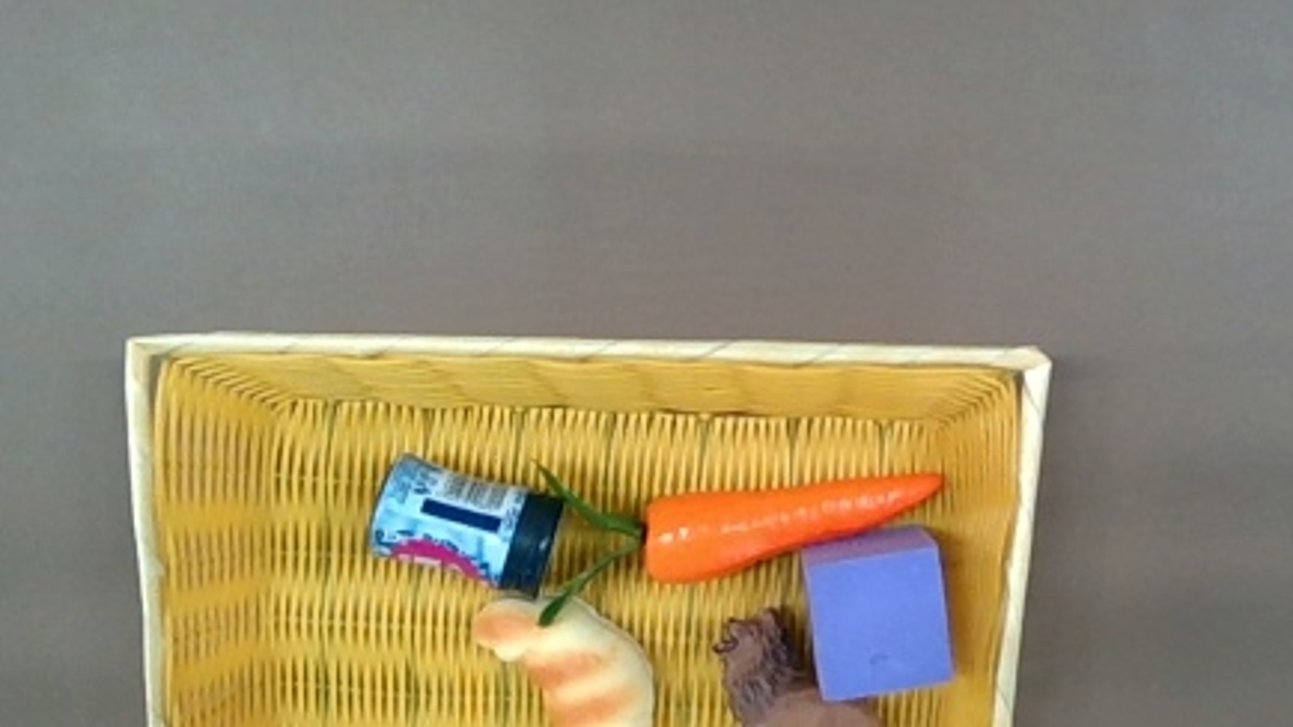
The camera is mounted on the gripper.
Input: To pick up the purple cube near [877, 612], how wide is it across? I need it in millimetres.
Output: I'd put it at 61 millimetres.
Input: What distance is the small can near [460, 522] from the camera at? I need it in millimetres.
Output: It's about 510 millimetres away.
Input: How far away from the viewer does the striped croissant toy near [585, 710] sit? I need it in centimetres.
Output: The depth is 53.2 centimetres.
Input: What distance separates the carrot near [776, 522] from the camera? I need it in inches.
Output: It's 20.9 inches away.
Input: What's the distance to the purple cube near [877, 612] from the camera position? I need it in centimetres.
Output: 50.5 centimetres or so.
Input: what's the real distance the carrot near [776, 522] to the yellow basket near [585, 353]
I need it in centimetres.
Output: Around 12.0 centimetres.
